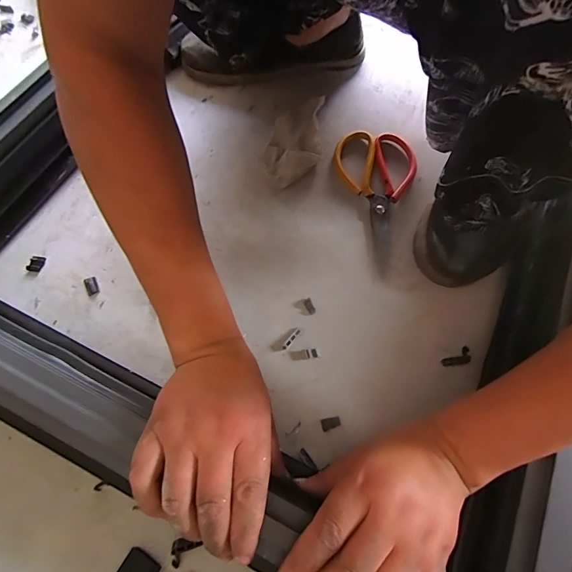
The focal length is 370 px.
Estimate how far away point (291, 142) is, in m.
0.46
